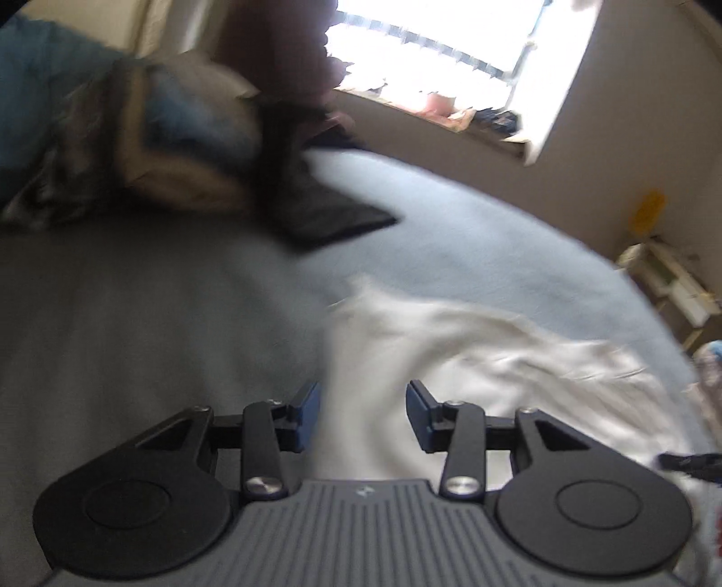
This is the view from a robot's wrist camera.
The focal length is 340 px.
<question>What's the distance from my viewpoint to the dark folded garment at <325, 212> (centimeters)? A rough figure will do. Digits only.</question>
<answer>40</answer>
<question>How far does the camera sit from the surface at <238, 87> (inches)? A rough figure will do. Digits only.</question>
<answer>14</answer>
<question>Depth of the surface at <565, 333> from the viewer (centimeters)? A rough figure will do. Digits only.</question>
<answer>41</answer>
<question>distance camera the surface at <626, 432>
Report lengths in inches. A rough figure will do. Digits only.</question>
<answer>10</answer>
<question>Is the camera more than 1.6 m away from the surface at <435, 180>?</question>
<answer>no</answer>
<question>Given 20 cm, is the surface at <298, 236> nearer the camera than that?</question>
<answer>no</answer>
